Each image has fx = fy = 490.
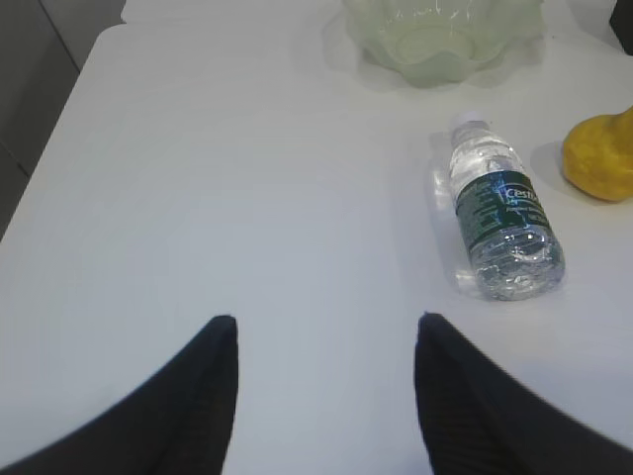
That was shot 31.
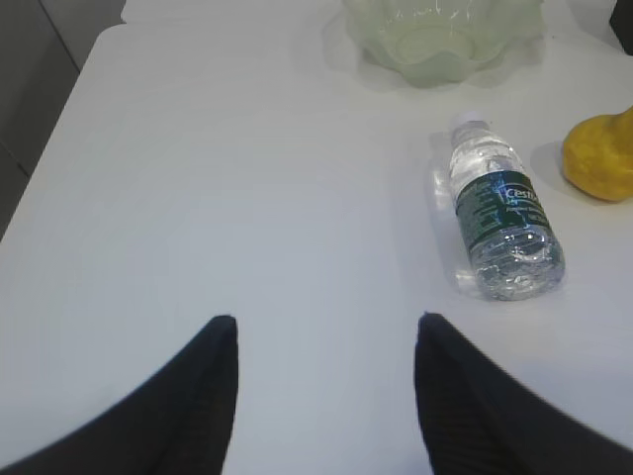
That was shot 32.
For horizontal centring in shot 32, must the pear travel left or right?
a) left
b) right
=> a)
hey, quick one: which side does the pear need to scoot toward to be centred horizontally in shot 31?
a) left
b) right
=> a)
